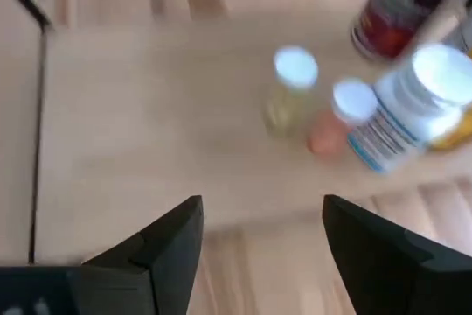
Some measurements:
[request] Relative position in the image: is the white cap at (296, 66) right or left of the larger white-capped bottle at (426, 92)?
[reply] Left.
[request] Would advancing the gripper 4.4 in along its pointing direction leave the fingertips short of the point level with the white cap at (296, 66)? True or false?
[reply] False.
